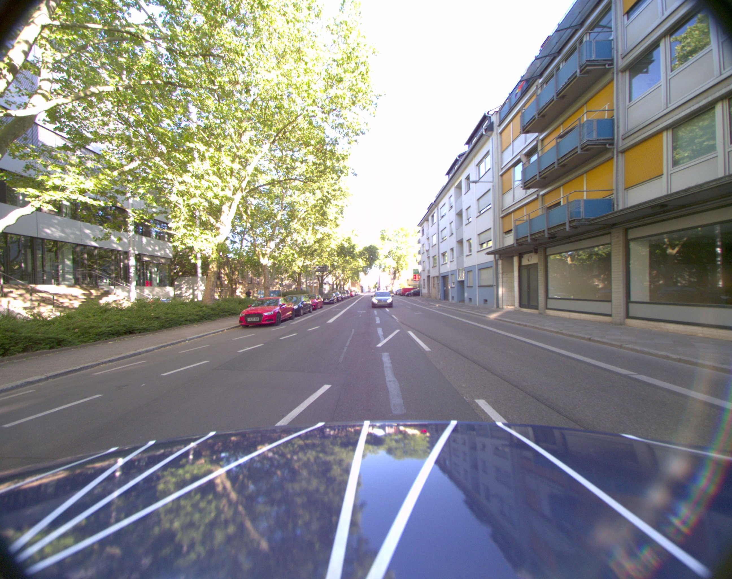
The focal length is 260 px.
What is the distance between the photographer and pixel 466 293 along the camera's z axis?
23457 millimetres

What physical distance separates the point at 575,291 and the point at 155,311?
19.9 meters

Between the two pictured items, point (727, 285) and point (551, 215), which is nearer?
point (551, 215)

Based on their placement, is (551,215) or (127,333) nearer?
(127,333)

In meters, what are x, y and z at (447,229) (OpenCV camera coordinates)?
(9.02, -7.03, 28.94)

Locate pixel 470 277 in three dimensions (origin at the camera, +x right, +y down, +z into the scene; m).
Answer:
(9.15, -1.34, 22.82)

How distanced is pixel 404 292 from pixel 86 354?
54413mm

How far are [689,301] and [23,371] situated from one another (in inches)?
974

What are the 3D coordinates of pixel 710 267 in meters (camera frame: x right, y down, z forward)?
(16.89, -1.24, 12.66)

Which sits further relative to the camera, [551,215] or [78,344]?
[551,215]

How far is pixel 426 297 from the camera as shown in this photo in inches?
1575

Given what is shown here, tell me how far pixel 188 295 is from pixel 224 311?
27.8 meters

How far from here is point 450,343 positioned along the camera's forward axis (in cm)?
784

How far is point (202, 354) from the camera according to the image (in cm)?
762

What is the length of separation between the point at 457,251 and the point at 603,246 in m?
16.6

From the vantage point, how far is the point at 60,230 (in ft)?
58.7

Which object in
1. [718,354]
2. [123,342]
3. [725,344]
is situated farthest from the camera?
[123,342]

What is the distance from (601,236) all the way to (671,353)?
17.6ft

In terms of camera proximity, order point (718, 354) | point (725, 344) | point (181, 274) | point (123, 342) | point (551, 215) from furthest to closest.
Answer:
point (181, 274)
point (551, 215)
point (123, 342)
point (725, 344)
point (718, 354)

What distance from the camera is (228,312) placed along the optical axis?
50.9 feet

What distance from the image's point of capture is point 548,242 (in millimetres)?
11991

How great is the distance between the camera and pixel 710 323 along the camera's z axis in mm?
6677

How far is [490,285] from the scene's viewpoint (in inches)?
744
